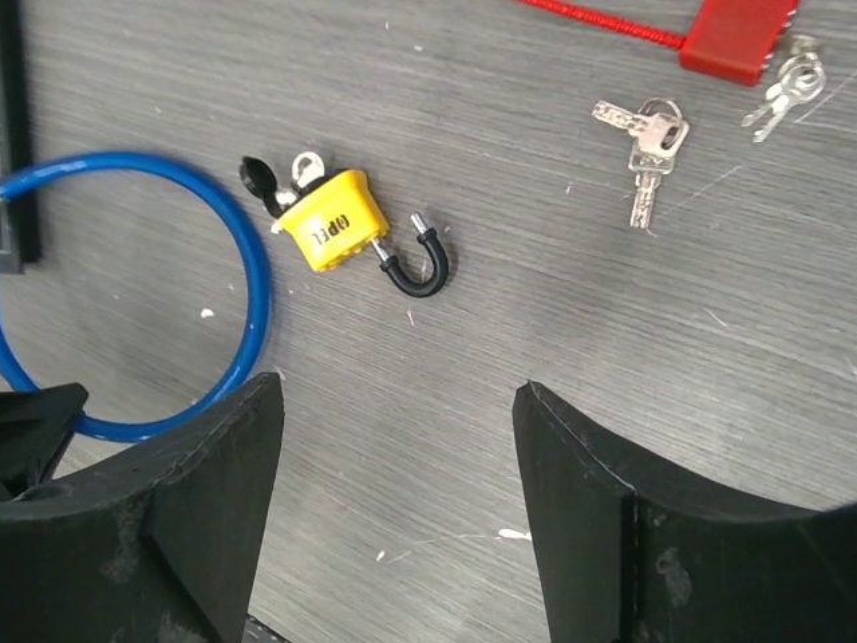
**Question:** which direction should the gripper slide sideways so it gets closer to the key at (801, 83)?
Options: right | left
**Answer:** right

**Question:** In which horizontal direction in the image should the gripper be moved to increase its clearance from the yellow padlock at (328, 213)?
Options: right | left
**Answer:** right

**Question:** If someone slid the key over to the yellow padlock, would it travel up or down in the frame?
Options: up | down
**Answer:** down

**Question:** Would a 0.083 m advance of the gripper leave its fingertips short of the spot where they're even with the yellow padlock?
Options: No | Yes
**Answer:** Yes

